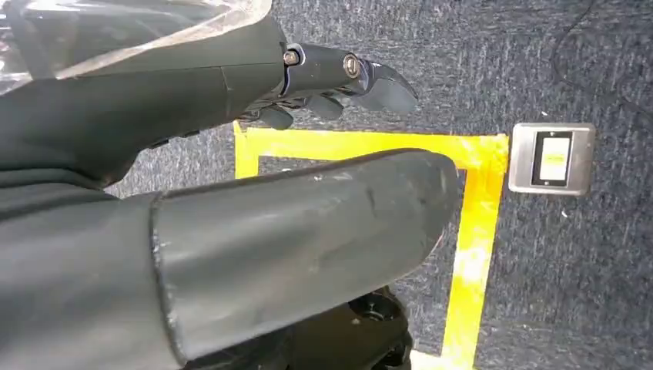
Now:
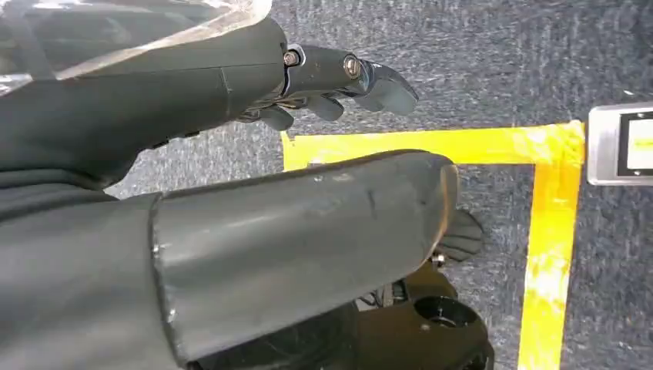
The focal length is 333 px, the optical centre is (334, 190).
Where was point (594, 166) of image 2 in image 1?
[514, 175]
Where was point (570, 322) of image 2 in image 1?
[487, 309]
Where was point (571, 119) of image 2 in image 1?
[499, 132]
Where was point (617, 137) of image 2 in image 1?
[534, 151]
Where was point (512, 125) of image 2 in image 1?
[450, 133]
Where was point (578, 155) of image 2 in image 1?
[502, 164]
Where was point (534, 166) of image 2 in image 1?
[465, 171]
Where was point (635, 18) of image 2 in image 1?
[553, 49]
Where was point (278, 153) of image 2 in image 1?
[229, 143]
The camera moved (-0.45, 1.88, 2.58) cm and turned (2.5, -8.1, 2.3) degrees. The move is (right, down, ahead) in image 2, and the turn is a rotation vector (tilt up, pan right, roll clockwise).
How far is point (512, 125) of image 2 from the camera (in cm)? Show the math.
Same point in image 1: (450, 133)
Lens distortion: small
With the camera's turn undone = (450, 133) rotated by (-2.5, 8.1, -2.3) degrees = (503, 139)
Parallax in y = 139 - 125 = 14 px
Pixels from centre = 139 - 190 = -51 px
Depth = (focal length · move down - pixels from centre · move ahead) / parallax = (333 · 1.88 - (-51) · 2.58) / 14 = (626.04 - (-131.58)) / 14 = 757.62 / 14 = 54.1 cm
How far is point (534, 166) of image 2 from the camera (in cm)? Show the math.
Same point in image 1: (465, 171)
Lens distortion: small
With the camera's turn undone = (465, 171) rotated by (-2.5, 8.1, -2.3) degrees = (522, 178)
Parallax in x = 522 - 534 = -12 px
Pixels from centre = 522 - 334 = 188 px
Depth = (focal length · move right - pixels from centre · move ahead) / parallax = (333 · (-0.45) - 188 · 2.58) / (-12) = (-149.85 - 485.04) / (-12) = -634.89 / (-12) = 52.9 cm
